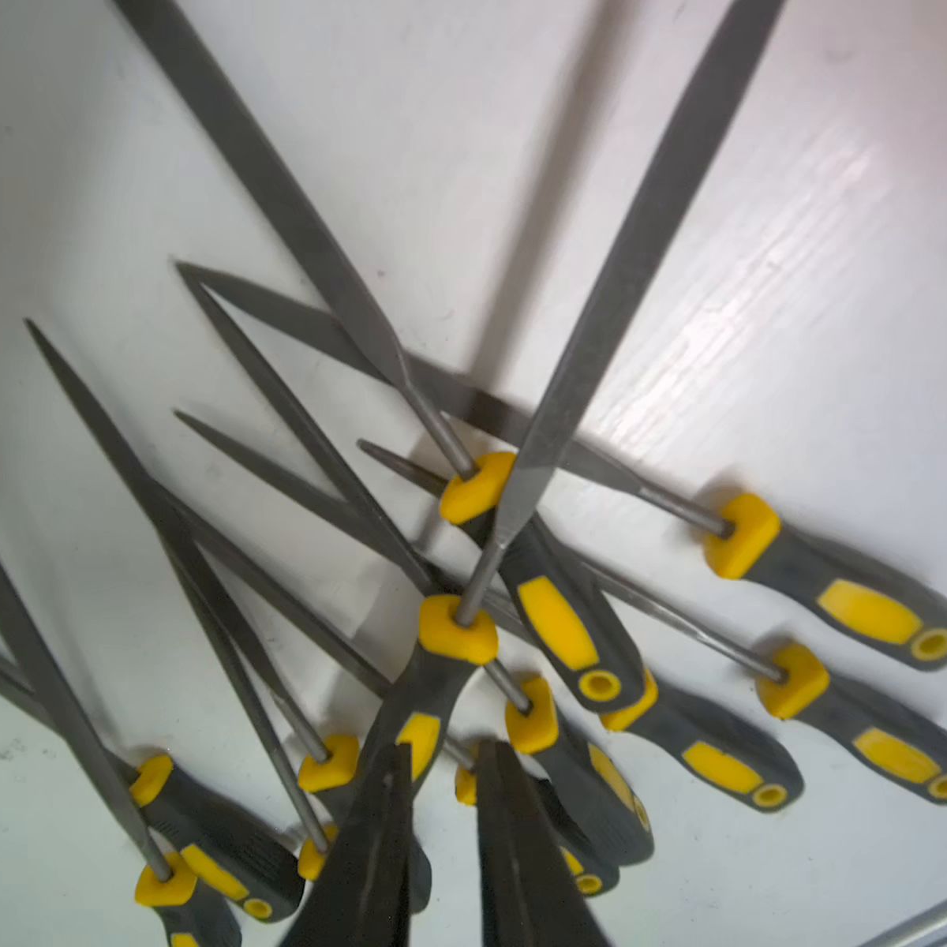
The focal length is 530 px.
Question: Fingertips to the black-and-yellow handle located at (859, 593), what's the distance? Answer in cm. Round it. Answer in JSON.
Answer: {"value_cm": 9}

